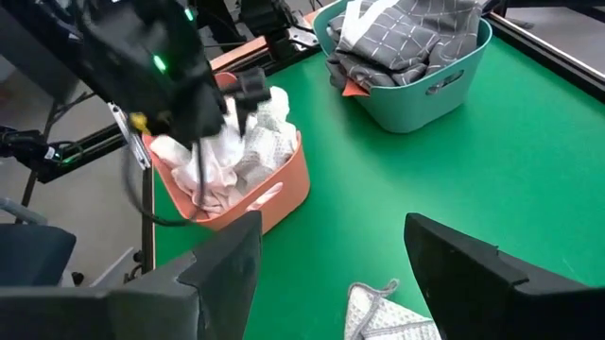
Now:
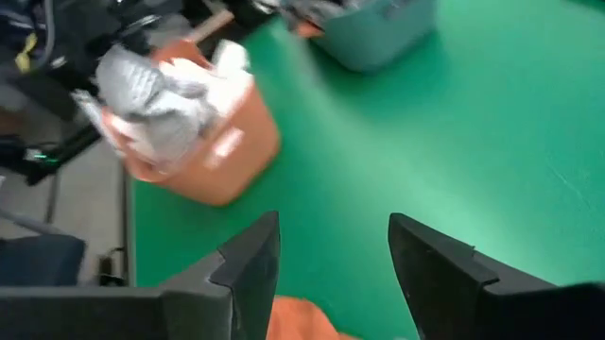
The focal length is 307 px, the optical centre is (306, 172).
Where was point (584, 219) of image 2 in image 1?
hidden
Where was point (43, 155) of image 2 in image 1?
[57, 153]
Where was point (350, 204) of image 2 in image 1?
[377, 261]
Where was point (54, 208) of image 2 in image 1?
[35, 190]
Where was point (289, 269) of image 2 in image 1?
[316, 316]
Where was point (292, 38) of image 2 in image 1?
[326, 82]
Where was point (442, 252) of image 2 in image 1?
on the gripper
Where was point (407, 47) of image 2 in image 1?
[438, 117]
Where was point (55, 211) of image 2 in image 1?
[35, 193]
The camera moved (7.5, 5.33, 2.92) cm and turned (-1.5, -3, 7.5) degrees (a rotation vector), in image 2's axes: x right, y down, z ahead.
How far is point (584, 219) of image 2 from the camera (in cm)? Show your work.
Same point in image 1: hidden, so can't triangulate
Depth by eye: about 26.7 cm
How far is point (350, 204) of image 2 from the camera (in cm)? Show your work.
Same point in image 1: (377, 261)
Lens distortion: small
With the camera's turn undone = (377, 261) rotated by (1.5, 3, -7.5) degrees = (404, 242)
Parallax in x = 404 - 350 = 54 px
Pixels from centre = 404 - 306 = 98 px
Depth = (focal length * move right - pixels from centre * move ahead) / parallax = (307 * 7.5 - 98 * 2.92) / 54 = (2302.5 - 286.16) / 54 = 2016.34 / 54 = 37.3 cm
